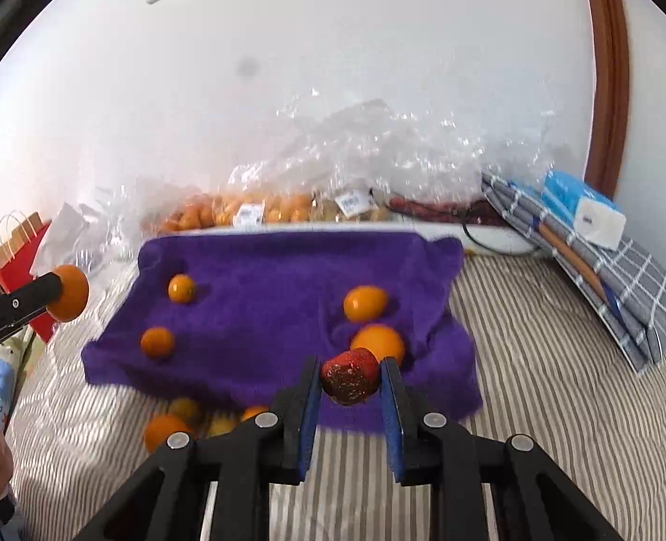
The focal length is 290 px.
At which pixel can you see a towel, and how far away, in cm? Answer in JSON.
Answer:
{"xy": [156, 342], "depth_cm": 23.5}

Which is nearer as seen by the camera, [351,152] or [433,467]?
[433,467]

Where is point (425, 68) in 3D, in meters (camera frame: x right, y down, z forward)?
(0.139, -0.325, 0.364)

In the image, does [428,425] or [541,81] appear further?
[541,81]

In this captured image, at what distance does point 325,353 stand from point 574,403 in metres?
0.224

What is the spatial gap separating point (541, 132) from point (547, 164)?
0.064 metres

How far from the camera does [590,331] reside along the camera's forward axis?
213mm

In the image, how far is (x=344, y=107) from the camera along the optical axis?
41.6cm

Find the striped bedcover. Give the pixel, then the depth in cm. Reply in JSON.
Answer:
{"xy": [556, 370], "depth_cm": 19.0}

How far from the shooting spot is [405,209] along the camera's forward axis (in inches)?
16.15

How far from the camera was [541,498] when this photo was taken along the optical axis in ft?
0.134

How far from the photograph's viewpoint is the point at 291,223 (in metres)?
0.398

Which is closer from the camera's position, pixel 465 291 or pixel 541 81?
pixel 465 291

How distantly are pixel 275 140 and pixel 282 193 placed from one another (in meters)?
0.103

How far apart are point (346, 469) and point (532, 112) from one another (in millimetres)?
573

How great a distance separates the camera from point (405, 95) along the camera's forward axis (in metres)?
0.395

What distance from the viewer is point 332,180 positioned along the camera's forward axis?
16.81 inches

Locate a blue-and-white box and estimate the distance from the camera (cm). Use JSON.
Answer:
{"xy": [585, 210], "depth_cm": 25.8}

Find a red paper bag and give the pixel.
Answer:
(26, 267)

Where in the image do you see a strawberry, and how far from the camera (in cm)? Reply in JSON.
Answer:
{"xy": [349, 376], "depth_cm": 10.6}

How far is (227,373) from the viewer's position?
229 millimetres

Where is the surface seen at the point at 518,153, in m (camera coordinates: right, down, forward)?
(0.300, -0.199, 0.379)
